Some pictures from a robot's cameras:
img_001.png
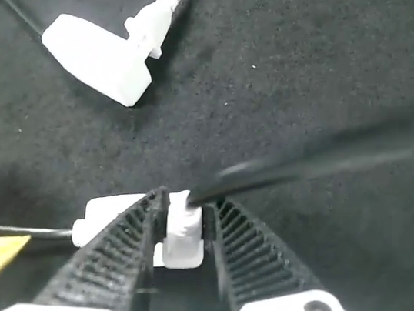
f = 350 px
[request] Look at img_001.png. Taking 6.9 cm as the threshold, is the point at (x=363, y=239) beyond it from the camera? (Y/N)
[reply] Y
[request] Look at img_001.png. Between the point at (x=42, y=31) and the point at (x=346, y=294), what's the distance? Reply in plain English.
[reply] The vector from the point at (x=42, y=31) to the point at (x=346, y=294) has a length of 20.9 cm.
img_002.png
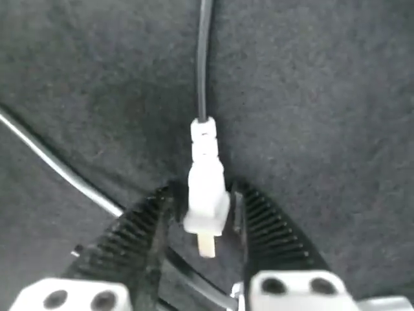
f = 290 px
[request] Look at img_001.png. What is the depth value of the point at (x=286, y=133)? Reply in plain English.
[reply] Relative to the camera, the point at (x=286, y=133) sits at a depth of 16.8 cm.
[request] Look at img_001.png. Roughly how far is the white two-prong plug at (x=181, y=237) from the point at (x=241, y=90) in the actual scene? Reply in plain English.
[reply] The straight-line distance between the white two-prong plug at (x=181, y=237) and the point at (x=241, y=90) is 8.6 cm.
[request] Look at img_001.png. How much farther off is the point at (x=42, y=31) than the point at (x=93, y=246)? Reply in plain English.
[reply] The range offset of the point at (x=42, y=31) beyond the point at (x=93, y=246) is 10.9 cm.
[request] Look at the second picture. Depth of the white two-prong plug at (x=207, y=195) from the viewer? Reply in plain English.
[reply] Along the camera's viewing axis, the white two-prong plug at (x=207, y=195) is 10.8 cm out.
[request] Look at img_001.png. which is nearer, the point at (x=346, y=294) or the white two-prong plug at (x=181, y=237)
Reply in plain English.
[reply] Measured from the camera, the closer of the point at (x=346, y=294) and the white two-prong plug at (x=181, y=237) is the white two-prong plug at (x=181, y=237).
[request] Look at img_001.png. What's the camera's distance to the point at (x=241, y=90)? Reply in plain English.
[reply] The depth of the point at (x=241, y=90) is 17.8 cm.
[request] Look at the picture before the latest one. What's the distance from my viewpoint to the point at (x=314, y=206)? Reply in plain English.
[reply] The point at (x=314, y=206) is at a depth of 15.7 cm.
